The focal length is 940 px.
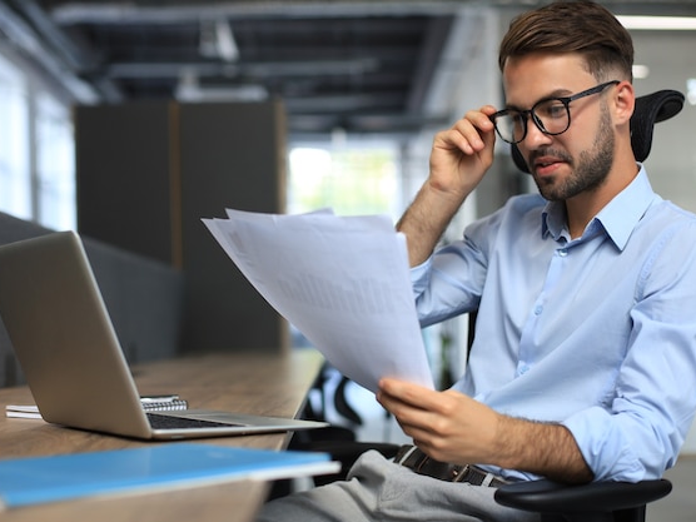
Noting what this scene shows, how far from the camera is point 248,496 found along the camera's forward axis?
736 mm

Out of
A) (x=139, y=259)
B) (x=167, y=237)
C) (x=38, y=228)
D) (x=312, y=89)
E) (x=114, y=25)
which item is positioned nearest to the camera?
(x=38, y=228)

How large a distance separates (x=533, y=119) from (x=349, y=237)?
0.59 metres

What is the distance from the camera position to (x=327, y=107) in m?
12.9

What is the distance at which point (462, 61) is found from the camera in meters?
10.4

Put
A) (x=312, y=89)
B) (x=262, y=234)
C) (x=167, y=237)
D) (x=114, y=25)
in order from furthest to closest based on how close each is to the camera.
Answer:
(x=312, y=89) → (x=114, y=25) → (x=167, y=237) → (x=262, y=234)

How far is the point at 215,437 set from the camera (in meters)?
1.12

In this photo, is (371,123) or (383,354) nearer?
(383,354)

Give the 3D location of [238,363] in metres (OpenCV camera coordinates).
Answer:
(-0.39, 0.37, 3.34)

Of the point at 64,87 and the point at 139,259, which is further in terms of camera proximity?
the point at 64,87

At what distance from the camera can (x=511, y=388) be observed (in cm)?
146

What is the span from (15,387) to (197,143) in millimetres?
2913

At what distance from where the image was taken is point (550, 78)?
147 cm

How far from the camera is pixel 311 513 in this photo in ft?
4.07

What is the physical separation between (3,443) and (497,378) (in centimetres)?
80

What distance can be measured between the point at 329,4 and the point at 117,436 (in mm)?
6740

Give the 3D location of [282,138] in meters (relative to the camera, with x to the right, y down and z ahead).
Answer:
(-0.35, -0.65, 4.93)

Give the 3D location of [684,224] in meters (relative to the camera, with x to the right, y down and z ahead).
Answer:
(0.50, -0.05, 1.40)

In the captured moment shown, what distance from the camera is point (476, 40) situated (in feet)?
30.7

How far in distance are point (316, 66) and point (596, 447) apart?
30.1ft

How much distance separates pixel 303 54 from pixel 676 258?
33.2 feet

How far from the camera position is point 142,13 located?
7.72m

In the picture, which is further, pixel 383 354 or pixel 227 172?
pixel 227 172
